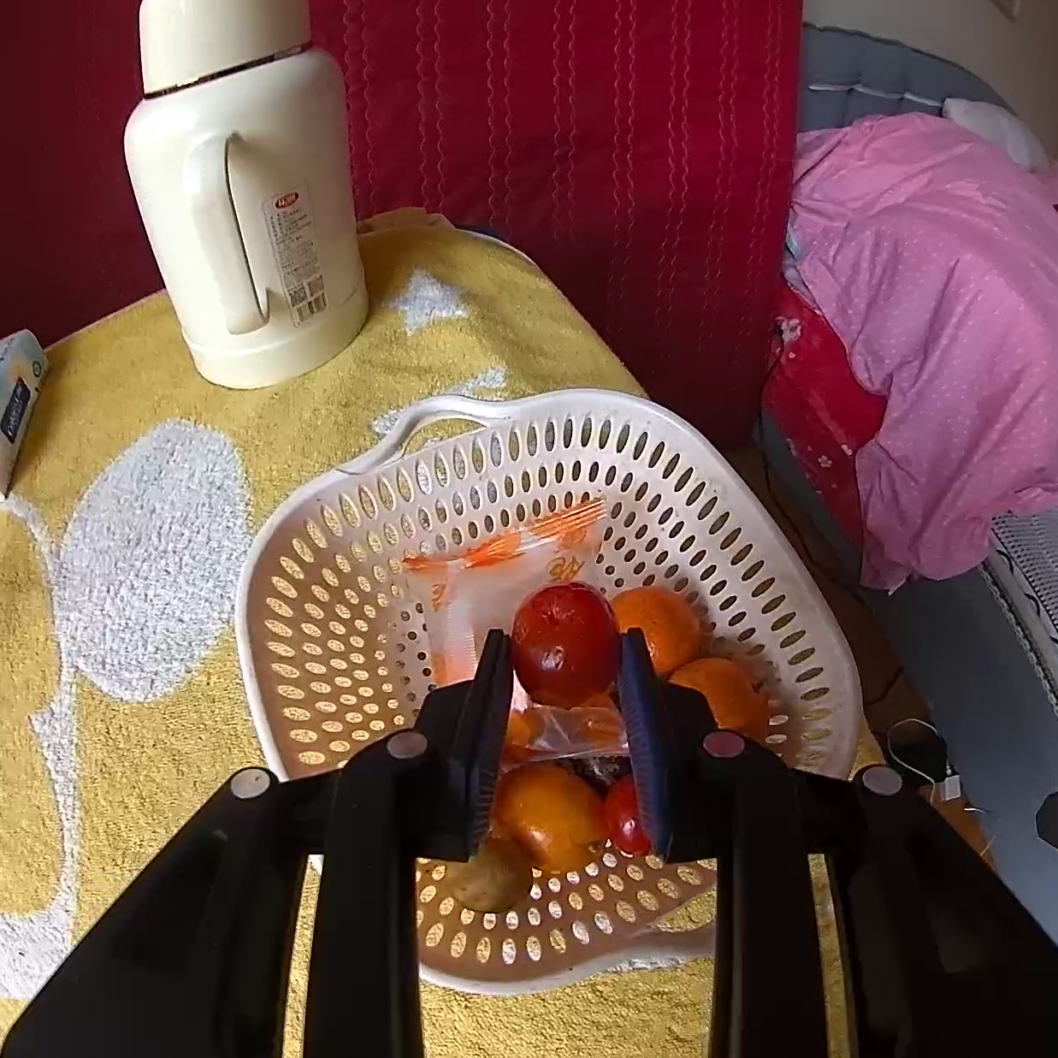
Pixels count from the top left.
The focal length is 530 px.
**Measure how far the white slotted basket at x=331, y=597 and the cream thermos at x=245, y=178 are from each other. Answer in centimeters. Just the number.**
18.7

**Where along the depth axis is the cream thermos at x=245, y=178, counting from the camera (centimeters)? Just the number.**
16.6

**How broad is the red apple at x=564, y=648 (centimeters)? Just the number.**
2.4

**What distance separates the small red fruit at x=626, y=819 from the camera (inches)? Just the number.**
5.4

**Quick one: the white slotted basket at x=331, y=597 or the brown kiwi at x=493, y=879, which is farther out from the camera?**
white slotted basket

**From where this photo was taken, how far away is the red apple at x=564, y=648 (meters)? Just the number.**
0.112

